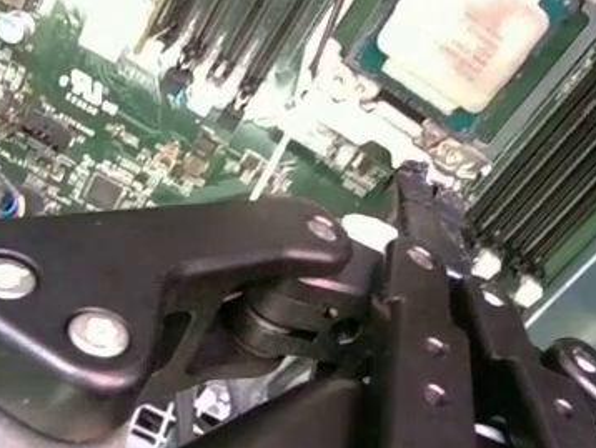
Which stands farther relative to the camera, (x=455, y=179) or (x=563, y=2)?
(x=455, y=179)

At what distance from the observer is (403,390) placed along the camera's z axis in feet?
0.256

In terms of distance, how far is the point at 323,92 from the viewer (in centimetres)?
22.2

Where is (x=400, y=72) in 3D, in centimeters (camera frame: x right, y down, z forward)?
(3.3, -4.9, 21.5)

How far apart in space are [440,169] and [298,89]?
0.056 m

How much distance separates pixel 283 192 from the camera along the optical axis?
247 mm

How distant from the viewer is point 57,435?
7.0 centimetres

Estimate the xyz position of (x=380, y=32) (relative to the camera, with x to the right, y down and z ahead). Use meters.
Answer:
(0.026, -0.060, 0.208)

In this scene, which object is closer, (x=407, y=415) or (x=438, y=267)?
(x=407, y=415)

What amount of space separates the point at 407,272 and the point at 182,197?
0.510 ft

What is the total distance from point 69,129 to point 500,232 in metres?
0.160

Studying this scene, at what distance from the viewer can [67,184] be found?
25.5cm

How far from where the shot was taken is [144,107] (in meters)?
0.238

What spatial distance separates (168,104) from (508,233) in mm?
130

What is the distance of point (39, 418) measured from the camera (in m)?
0.069

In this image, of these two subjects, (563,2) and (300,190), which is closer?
(563,2)

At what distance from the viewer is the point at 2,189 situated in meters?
0.259

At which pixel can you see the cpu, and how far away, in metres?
(473,24), 0.204 metres
